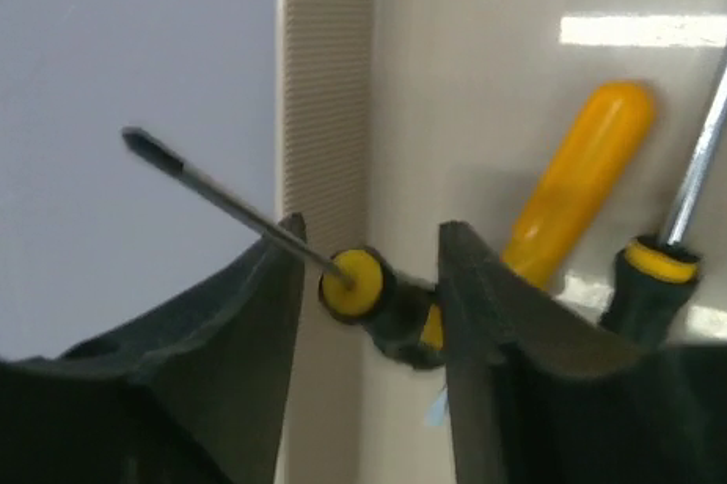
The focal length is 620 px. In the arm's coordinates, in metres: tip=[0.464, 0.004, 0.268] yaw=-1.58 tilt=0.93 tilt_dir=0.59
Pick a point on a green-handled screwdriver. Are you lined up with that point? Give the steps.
Green-handled screwdriver: pixel (655, 267)
Going straight down, the gripper lands at: (489, 195)
Offset right in the image ≈ 0.055 m
Offset up in the image ≈ -0.008 m
Image right, in the arm's axes = (cos(yaw), sin(yaw)) = (cos(-1.58), sin(-1.58)) = (-0.009, -1.000)
Image up, in the arm's axes = (-sin(yaw), cos(yaw)) = (1.000, -0.009)
Move = offset right × image right + offset up × image up = 0.055 × (-0.009, -1.000) + (-0.008) × (1.000, -0.009) = (-0.008, -0.055) m
New position = tip + move = (0.464, 0.004) + (-0.008, -0.055) = (0.456, -0.051) m
Length of the move = √((-0.008)² + (-0.055)²) = 0.056 m
Lined up (within 0.02 m)? 0.056 ≥ 0.02, so no
